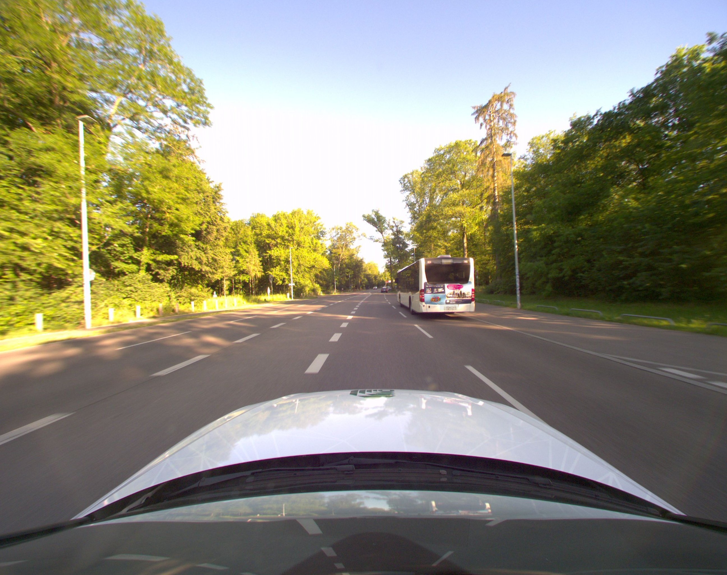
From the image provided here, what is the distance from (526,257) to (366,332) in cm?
1905

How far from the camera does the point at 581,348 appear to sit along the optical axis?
21.1 feet

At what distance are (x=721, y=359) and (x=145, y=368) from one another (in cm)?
1130

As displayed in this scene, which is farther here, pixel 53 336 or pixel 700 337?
pixel 53 336

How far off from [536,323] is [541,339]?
3504 mm

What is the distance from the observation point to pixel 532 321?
11.4 metres

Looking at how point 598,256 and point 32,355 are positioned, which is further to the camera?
point 598,256

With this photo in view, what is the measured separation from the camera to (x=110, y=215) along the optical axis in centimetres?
1465

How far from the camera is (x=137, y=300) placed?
18952 mm

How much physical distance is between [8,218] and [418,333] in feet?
63.7

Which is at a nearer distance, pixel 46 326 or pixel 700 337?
pixel 700 337

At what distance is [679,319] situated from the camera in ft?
35.0

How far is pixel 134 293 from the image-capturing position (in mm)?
19184

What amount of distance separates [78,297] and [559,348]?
810 inches

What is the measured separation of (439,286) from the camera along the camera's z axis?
11636mm

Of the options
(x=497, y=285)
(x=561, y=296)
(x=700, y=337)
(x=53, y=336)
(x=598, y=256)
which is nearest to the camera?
(x=700, y=337)

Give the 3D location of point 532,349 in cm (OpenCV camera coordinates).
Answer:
(392, 149, 652)

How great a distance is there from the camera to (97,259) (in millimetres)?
21255

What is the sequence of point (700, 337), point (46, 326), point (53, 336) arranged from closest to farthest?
point (700, 337) → point (53, 336) → point (46, 326)

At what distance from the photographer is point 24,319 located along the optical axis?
38.2ft

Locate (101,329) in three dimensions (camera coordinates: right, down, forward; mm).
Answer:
(-12325, 1972, 12536)

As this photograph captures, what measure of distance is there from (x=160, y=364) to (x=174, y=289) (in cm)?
2590

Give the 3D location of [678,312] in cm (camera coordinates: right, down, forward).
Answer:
(1340, 115, 1176)
